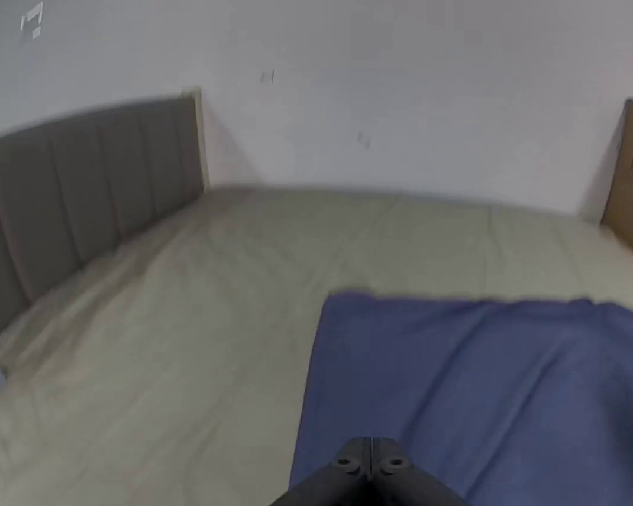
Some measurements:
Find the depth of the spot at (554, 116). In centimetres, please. The spot at (554, 116) has a depth from the camera of 87.8 centimetres.
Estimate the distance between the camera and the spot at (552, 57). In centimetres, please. The distance from the camera to the spot at (552, 57) is 79.3 centimetres.
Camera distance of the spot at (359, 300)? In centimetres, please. The z-distance from the camera to the spot at (359, 300) is 50.7 centimetres.
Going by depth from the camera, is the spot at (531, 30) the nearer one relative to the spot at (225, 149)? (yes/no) yes
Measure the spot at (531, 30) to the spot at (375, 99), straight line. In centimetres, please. In the real scene, the spot at (531, 30) and the spot at (375, 99) are separated by 57.3 centimetres, point to point.
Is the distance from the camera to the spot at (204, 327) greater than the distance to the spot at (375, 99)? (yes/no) no
